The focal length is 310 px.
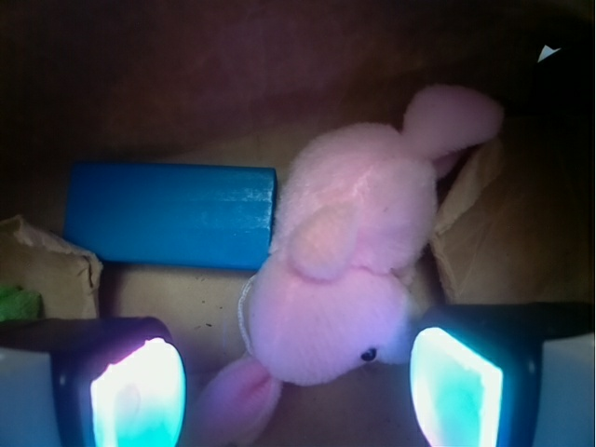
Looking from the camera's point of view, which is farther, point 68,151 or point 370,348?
point 68,151

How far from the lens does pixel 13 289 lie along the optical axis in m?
0.084

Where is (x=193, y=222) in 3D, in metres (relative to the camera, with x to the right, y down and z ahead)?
(-0.023, -0.001, 0.080)

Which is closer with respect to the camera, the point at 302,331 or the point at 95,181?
the point at 302,331

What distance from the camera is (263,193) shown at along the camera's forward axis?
80 millimetres

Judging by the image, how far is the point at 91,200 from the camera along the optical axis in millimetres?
82

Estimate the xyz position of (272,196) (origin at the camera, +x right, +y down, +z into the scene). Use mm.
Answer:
(-3, -8, 80)

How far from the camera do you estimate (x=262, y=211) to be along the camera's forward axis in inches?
3.11

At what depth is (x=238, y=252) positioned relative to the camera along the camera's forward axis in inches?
3.07

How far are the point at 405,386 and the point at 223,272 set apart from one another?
6.0 centimetres

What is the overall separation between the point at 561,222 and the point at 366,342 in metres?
0.070

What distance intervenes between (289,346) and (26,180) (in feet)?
0.321

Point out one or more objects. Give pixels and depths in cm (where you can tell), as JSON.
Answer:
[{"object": "pink bunny", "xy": [344, 251]}, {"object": "blue block", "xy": [172, 214], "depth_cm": 8.0}]

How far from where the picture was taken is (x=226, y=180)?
0.081 metres

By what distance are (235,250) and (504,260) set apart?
0.236 ft

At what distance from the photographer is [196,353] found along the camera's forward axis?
87mm

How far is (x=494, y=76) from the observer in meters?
0.083

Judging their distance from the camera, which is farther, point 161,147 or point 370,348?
point 161,147
